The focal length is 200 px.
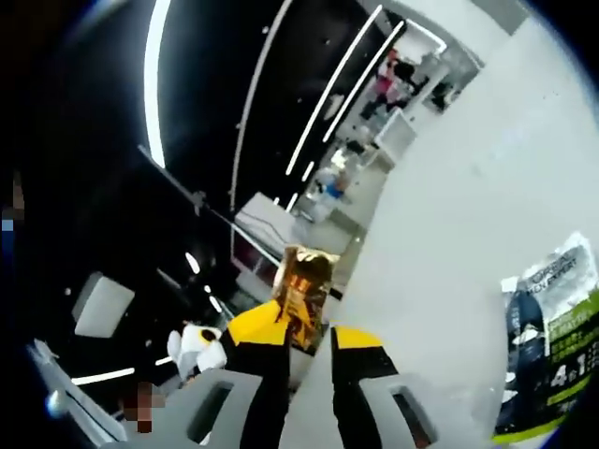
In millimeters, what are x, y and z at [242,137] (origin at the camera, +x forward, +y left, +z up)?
(2776, 1112, 1527)

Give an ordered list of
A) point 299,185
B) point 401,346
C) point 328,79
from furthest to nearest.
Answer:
point 299,185, point 328,79, point 401,346

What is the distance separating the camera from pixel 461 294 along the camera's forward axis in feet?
0.592

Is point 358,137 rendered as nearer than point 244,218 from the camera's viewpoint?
Yes

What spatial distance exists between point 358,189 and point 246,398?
2.617 m

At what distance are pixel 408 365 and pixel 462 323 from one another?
0.278 ft

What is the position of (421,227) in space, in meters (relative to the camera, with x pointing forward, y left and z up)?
(0.372, -0.229, 0.011)

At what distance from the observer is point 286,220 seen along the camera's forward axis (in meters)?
4.129

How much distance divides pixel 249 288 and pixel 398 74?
5313 millimetres

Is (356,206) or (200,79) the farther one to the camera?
(356,206)

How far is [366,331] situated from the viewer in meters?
0.324

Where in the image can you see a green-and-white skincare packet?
(552, 346)

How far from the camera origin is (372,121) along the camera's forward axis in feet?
10.949

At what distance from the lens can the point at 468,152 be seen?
1.022 feet

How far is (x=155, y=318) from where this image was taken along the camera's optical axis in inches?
104.90

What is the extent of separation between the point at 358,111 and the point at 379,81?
2.685ft

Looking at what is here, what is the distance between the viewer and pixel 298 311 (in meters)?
0.128

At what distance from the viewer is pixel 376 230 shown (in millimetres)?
628
